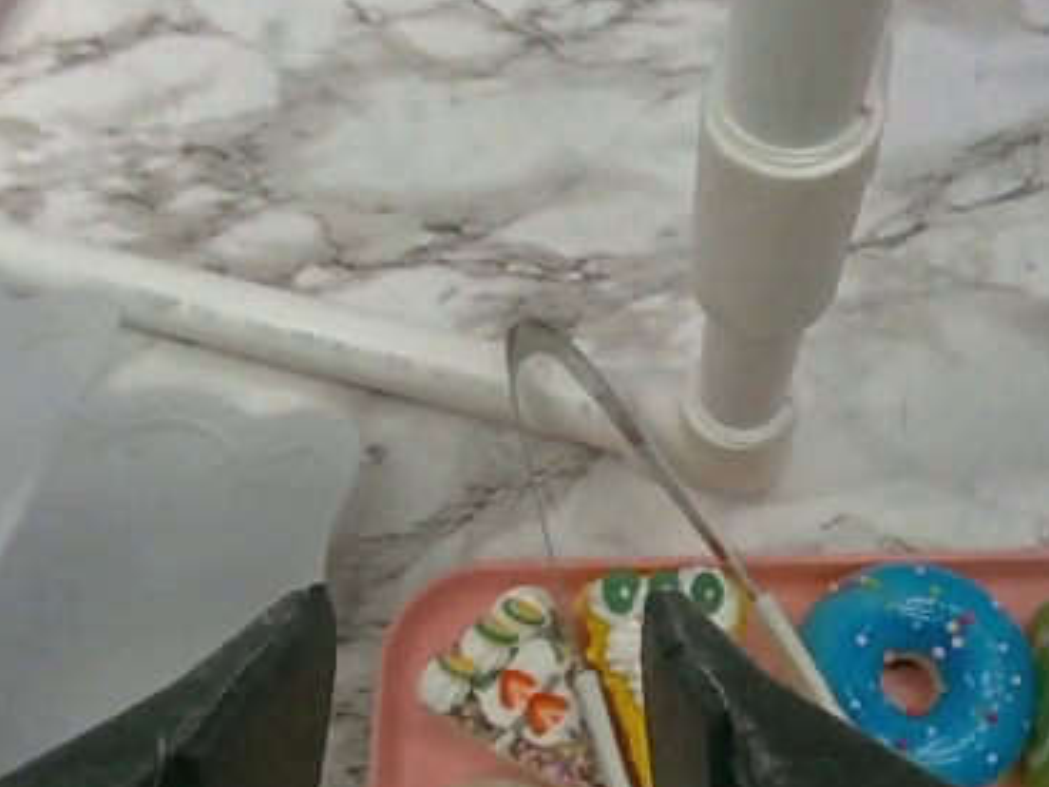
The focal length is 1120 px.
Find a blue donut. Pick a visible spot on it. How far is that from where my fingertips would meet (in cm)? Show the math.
Where the fingertips would meet: at (483, 620), depth ~ 14.9 cm
Blue donut: at (922, 614), depth ~ 30.6 cm
Forward = object depth - fingertip depth = 30.6 - 14.9 = 15.7 cm
Right of the fingertips ~ 11.4 cm
Down from the fingertips ~ 1.9 cm
Straight-line distance = sqrt(forward**2 + right**2 + down**2) = sqrt(15.7**2 + 11.4**2 + 1.9**2) = 19.5 cm
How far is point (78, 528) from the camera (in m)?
0.386
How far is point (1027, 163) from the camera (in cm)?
39.3
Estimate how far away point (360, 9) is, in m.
0.463
